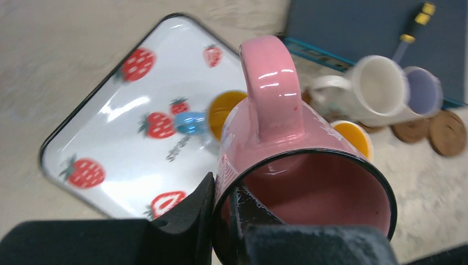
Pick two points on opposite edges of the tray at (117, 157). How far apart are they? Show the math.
Real size ≈ 36.0 cm
Opposite edges: (86, 201), (232, 49)
Size in pixels = √((232 − 86)² + (201 − 49)²) = 211 px
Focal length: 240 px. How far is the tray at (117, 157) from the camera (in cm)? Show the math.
Distance from the camera = focal length × real size ÷ size in pixels = 240 × 36.0 ÷ 211 = 40.9 cm
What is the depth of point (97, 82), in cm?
39.5
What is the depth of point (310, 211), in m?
0.152
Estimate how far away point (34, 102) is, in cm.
37.0
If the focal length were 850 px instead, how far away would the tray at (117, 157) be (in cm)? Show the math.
Distance from the camera = focal length × real size ÷ size in pixels = 850 × 36.0 ÷ 211 = 145.0 cm
